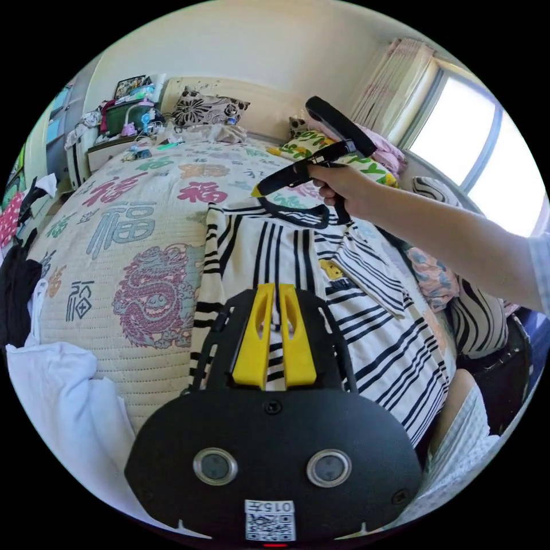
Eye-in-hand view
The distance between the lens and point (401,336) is 279 mm.
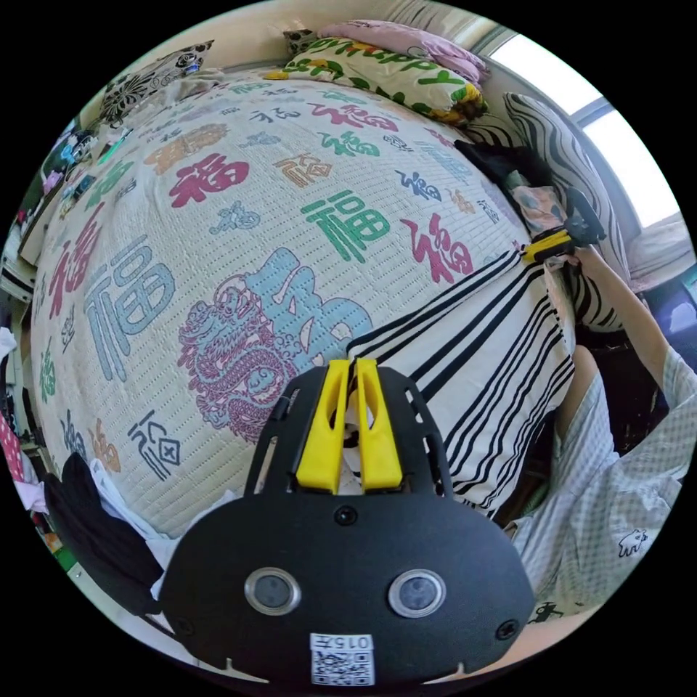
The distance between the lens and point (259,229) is 203 mm.
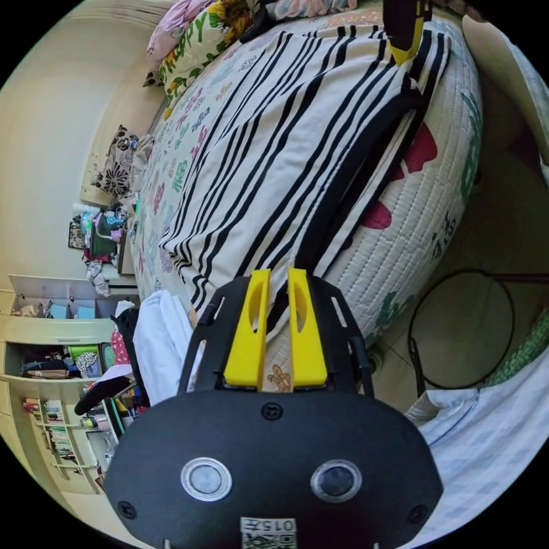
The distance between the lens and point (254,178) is 224 mm.
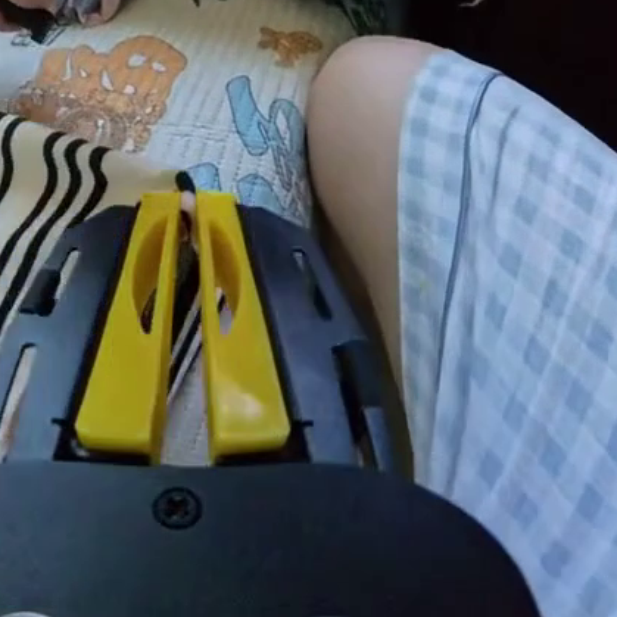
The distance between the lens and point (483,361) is 188 mm.
